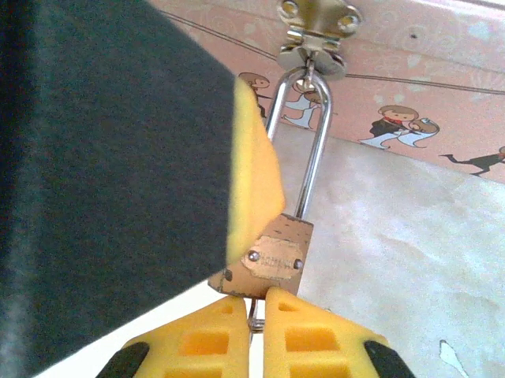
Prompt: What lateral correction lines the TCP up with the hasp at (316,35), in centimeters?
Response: right 1.8 centimeters

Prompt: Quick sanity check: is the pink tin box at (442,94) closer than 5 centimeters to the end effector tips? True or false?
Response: false

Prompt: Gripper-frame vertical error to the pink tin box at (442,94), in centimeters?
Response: up 5.7 centimeters

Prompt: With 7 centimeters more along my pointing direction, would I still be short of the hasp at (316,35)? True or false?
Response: false

